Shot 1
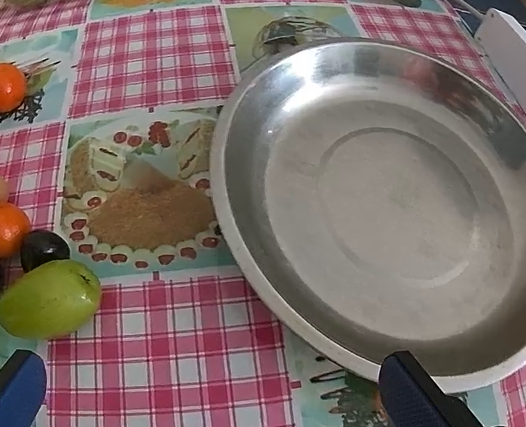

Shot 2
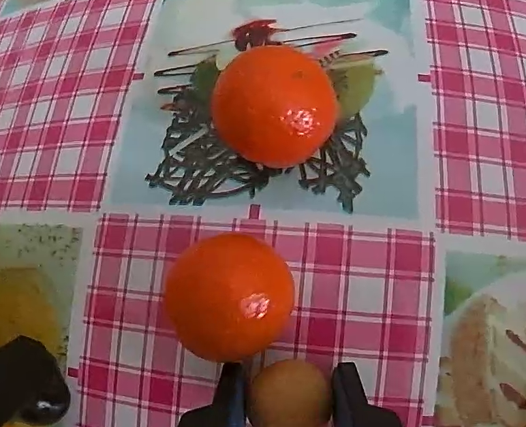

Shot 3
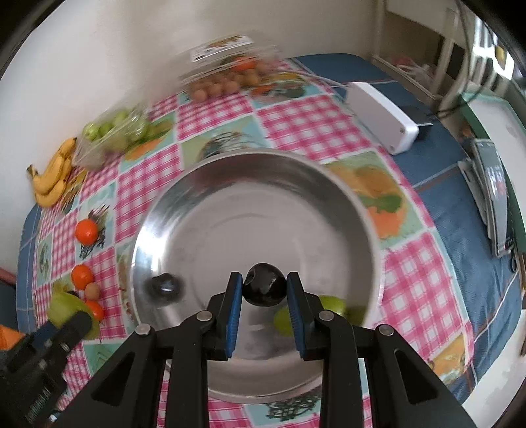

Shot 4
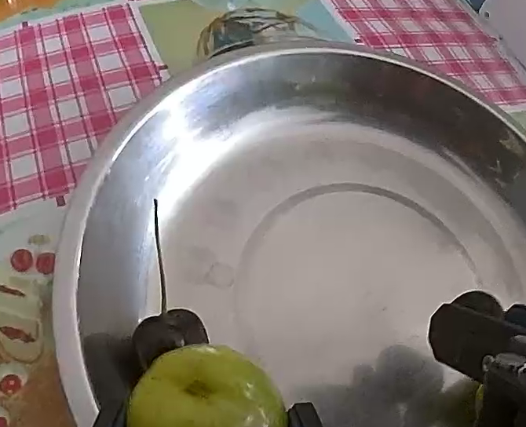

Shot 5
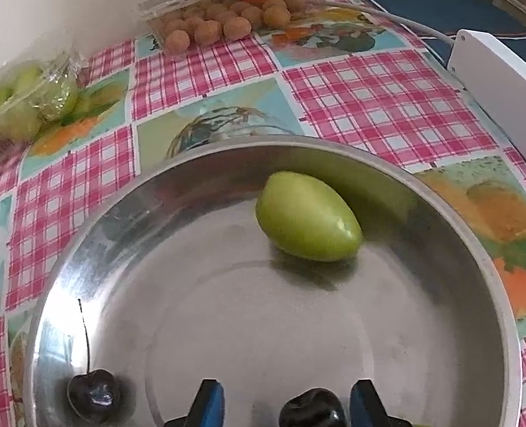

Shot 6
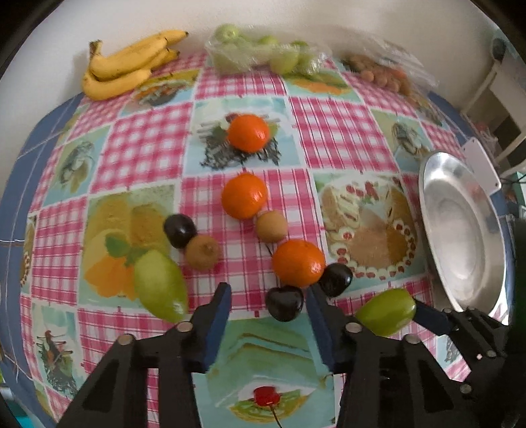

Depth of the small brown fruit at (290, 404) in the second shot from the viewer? 102mm
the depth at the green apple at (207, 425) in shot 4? 91mm
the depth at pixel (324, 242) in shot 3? 182mm
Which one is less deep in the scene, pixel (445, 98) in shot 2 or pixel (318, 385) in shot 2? pixel (318, 385) in shot 2
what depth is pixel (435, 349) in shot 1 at 185mm
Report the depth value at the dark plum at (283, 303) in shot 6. 129mm
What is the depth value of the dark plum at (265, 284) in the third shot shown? 112mm
